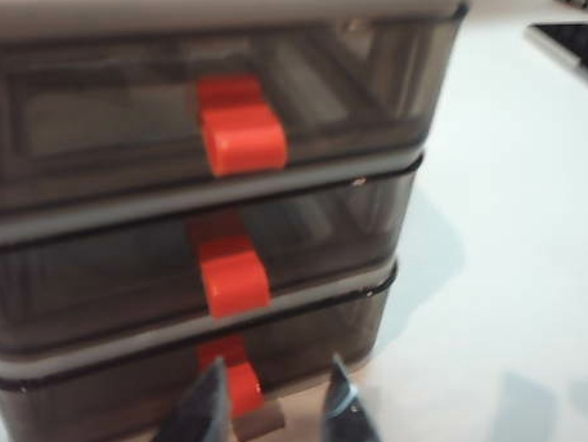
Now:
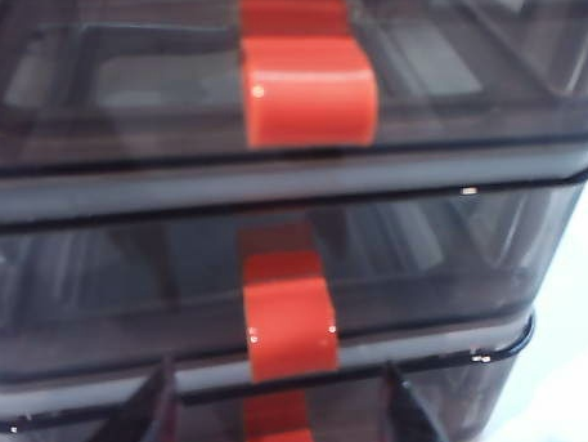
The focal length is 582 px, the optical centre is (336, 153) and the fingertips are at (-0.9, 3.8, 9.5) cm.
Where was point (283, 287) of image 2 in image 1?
[228, 261]
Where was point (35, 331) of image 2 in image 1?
[47, 315]
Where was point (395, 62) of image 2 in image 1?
[292, 98]
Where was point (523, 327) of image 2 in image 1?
[390, 269]
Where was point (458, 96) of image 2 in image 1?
[335, 122]
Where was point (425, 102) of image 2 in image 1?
[315, 129]
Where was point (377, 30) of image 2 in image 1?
[277, 73]
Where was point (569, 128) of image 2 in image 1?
[402, 138]
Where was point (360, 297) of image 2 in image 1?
[281, 262]
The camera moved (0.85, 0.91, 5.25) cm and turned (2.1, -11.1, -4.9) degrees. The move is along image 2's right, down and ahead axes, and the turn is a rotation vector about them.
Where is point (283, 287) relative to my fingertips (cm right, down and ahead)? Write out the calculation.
Match in image 1: (228, 261)
Lens distortion: small
Corrected for the turn = (228, 261) rotated by (-2.1, 11.1, 4.9) degrees = (332, 276)
Disparity in x = 332 - 283 = 49 px
Pixels from centre = 332 - 336 = -4 px
Depth = (focal length * move right - pixels from centre * move ahead) / disparity = (582 * 0.85 - (-4) * 5.25) / 49 = (494.7 - (-21)) / 49 = 515.7 / 49 = 10.5 cm
Right of the camera = (x - centre x) * depth / focal length = (283 - 336) * 10.5 / 582 = -1.0 cm
Down from the camera = (y - centre y) * depth / focal length = (287 - 153) * 10.5 / 582 = 2.4 cm
Offset = (right, down, depth) - fingertips = (-1.0, 2.4, 10.5) - (-0.9, 3.8, 9.5) = (-0.1, -1.4, 1.0) cm
Between the fingers? no
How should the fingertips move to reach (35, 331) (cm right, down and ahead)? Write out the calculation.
Match in image 1: (47, 315)
Lens distortion: small
Corrected for the turn = (47, 315) rotated by (-2.1, 11.1, 4.9) degrees = (162, 306)
Disparity in x = 162 - 35 = 127 px
Pixels from centre = 162 - 336 = -174 px
Depth = (focal length * move right - pixels from centre * move ahead) / disparity = (582 * 0.85 - (-174) * 5.25) / 127 = (494.7 - (-913.5)) / 127 = 1408.2 / 127 = 11.1 cm
Right of the camera = (x - centre x) * depth / focal length = (35 - 336) * 11.1 / 582 = -5.7 cm
Down from the camera = (y - centre y) * depth / focal length = (331 - 153) * 11.1 / 582 = 3.4 cm
Offset = (right, down, depth) - fingertips = (-5.7, 3.4, 11.1) - (-0.9, 3.8, 9.5) = (-4.8, -0.4, 1.6) cm
Between the fingers? no
